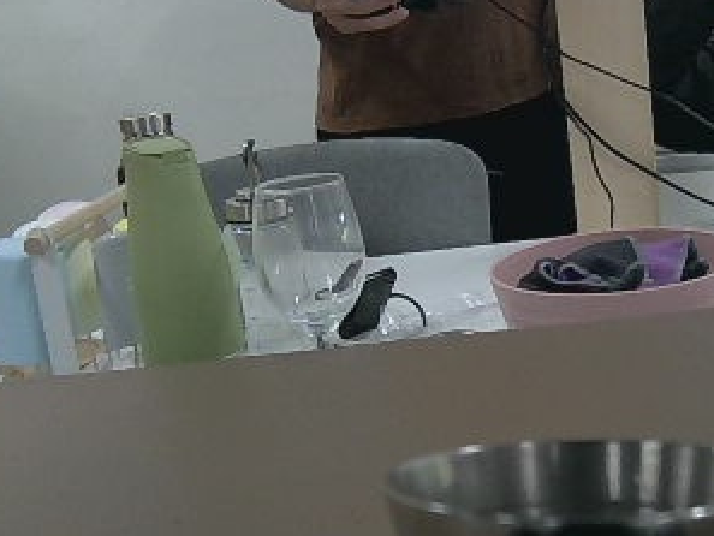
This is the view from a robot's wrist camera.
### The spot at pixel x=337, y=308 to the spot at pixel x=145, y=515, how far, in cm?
Around 30.0 cm, point to point.

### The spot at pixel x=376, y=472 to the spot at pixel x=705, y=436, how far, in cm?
Around 15.2 cm, point to point.

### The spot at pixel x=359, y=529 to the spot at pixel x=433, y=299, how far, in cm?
Around 69.9 cm, point to point.

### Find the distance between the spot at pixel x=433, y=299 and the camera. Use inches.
Depth: 45.4 in.

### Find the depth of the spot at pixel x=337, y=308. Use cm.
Somewhere near 78.8 cm.

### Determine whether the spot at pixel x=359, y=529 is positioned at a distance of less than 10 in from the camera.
Nope.

